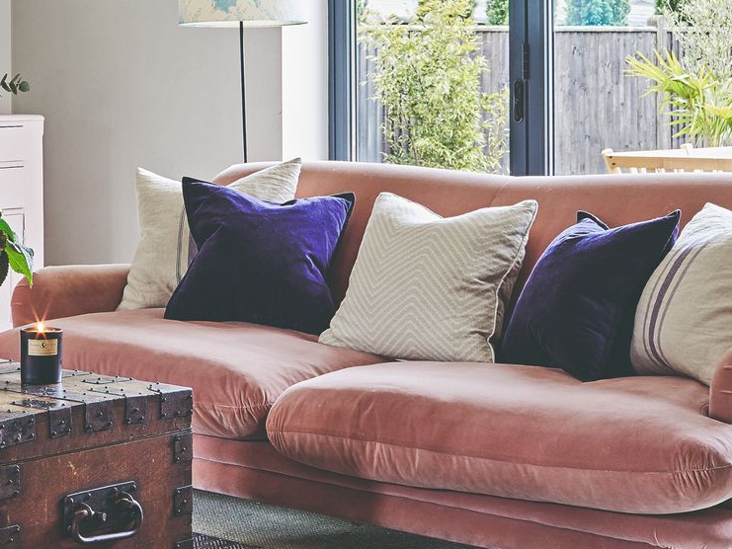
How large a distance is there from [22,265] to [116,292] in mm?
1427

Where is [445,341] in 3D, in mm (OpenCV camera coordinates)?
(194, 164, 3274)

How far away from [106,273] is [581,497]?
198 cm

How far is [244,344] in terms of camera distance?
3350mm

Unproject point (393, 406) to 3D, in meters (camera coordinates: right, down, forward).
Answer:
(0.06, 0.28, 2.80)

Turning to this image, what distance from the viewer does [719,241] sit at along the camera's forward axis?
2.92 m

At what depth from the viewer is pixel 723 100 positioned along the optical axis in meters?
4.23

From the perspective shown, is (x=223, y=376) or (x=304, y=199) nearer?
(x=223, y=376)

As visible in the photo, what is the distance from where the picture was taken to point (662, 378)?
290cm

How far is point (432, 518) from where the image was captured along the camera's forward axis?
111 inches

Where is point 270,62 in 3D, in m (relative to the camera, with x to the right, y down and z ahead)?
(-0.37, -0.83, 5.20)

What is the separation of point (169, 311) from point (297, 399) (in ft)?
2.96

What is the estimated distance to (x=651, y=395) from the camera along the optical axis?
2.71 meters

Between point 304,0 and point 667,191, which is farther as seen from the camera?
point 304,0

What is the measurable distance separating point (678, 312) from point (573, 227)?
44cm

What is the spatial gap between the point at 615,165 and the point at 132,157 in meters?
2.32

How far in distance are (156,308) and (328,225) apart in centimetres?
61

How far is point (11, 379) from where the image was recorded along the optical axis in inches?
101

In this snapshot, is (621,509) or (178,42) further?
(178,42)

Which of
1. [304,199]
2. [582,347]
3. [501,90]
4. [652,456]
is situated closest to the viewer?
[652,456]

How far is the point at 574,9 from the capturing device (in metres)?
4.59

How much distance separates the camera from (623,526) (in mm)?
2530

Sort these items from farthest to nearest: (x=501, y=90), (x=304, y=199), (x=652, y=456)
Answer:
(x=501, y=90) > (x=304, y=199) > (x=652, y=456)
